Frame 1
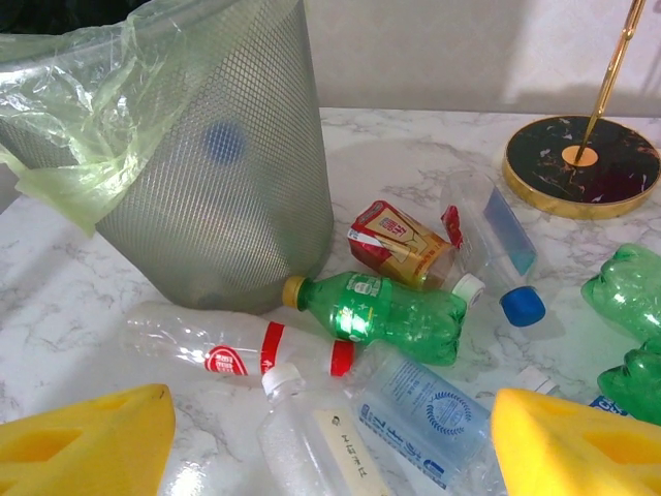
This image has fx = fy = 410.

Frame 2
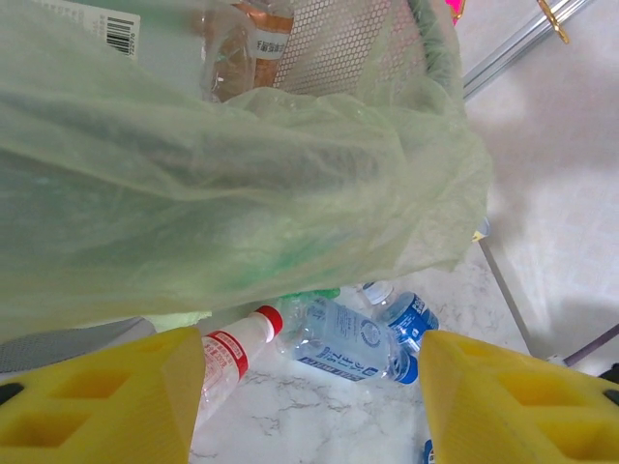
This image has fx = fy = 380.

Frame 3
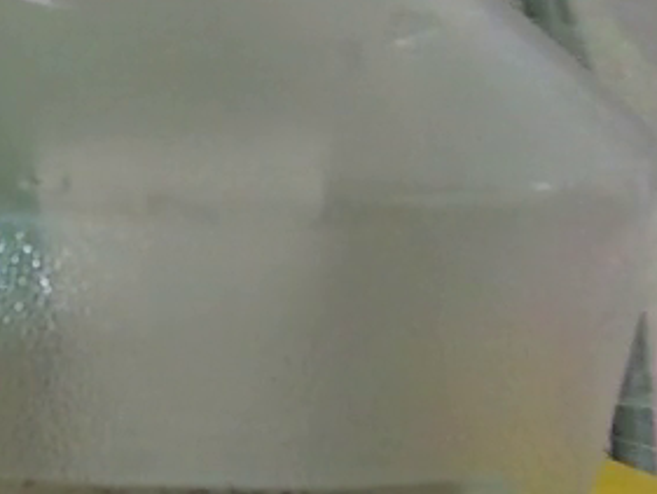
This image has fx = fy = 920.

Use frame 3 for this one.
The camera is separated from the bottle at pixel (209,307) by 5.2 cm.
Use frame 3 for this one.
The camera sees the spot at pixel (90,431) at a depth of 5.2 cm.
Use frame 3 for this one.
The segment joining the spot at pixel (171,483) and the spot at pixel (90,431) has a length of 0.6 cm.
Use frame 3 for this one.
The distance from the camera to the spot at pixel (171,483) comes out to 5.3 cm.
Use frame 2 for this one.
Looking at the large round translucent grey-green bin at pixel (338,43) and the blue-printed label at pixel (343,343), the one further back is the blue-printed label.
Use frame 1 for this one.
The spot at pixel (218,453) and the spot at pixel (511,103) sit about 55.9 cm from each other.
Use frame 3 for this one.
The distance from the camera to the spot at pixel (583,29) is 17.5 cm.
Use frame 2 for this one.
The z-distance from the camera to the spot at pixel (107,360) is 7.4 cm.
